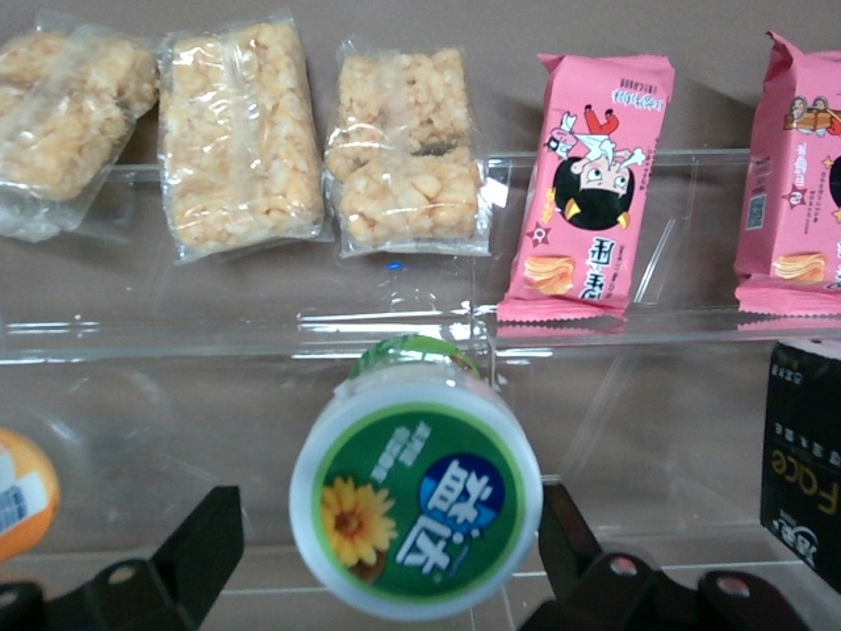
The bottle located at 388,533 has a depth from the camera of 107 millimeters.
